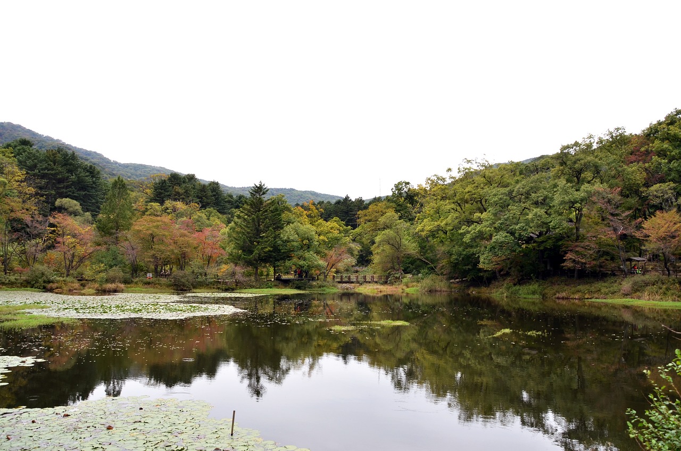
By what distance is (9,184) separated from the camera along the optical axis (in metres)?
32.8

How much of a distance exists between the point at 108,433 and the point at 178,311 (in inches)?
651

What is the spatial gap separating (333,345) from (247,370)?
4032 mm

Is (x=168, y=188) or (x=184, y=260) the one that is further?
(x=168, y=188)

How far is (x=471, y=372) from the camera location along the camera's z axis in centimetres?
1104

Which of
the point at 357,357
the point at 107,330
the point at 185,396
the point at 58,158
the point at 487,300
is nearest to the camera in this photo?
the point at 185,396

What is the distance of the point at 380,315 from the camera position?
74.4 feet

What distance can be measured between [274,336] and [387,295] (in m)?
24.0

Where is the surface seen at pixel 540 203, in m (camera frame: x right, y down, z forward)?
(15.98, -1.72, 32.34)

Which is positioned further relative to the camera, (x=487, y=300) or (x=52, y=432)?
(x=487, y=300)

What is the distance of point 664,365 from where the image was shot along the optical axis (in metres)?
11.4

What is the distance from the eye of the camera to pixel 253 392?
947 cm

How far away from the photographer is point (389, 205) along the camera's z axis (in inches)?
2621

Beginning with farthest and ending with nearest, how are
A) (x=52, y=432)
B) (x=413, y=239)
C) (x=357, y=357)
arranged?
(x=413, y=239), (x=357, y=357), (x=52, y=432)

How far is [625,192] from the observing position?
31984 mm

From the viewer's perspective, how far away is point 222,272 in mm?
42562

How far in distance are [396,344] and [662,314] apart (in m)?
16.0

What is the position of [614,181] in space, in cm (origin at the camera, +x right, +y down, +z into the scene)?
(2113, -338, 3116)

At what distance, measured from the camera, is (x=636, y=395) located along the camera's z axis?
8891 mm

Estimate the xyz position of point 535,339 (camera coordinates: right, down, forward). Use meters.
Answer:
(7.36, 4.31, 15.27)

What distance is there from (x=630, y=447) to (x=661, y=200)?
2926 cm

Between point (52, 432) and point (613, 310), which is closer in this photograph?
point (52, 432)

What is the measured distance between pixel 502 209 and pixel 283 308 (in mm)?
20390
